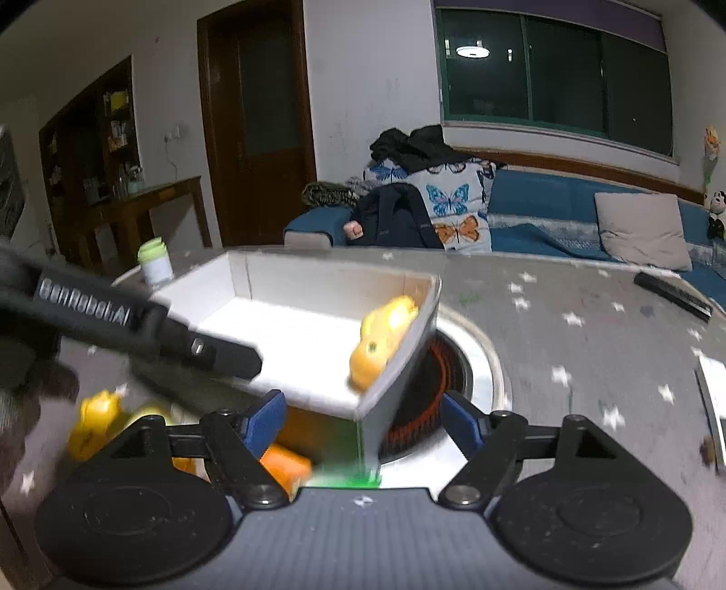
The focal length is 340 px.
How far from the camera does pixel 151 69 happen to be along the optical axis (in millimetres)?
1807

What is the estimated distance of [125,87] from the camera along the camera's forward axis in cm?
196.9

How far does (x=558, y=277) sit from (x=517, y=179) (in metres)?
1.417

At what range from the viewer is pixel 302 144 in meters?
1.934

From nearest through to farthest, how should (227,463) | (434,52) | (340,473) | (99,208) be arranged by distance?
(227,463) < (340,473) < (434,52) < (99,208)

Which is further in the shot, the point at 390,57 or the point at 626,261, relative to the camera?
the point at 390,57

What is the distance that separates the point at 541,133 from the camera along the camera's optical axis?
1.887 meters

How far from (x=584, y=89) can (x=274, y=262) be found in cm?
283.3

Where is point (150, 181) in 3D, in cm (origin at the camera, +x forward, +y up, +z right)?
(231.5, 113.8, -181.0)

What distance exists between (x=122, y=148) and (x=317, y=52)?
2118 mm

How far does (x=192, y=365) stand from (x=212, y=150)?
2.500 m

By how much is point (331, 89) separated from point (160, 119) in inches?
58.72

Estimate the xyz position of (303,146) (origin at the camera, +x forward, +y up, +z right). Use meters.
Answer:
(1.943, 1.069, -0.373)

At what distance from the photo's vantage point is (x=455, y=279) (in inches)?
18.66

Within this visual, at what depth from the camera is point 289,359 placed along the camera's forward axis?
1.076ft

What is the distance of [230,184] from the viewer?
2273mm

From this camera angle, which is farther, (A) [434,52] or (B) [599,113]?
(B) [599,113]

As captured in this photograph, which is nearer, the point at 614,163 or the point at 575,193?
the point at 575,193

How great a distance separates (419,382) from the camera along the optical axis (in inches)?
11.77

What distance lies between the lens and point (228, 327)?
1.264ft

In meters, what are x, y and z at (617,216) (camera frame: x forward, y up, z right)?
(1.389, 0.529, 1.382)

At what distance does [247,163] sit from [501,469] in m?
2.602

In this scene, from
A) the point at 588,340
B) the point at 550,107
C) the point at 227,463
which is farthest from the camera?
the point at 550,107
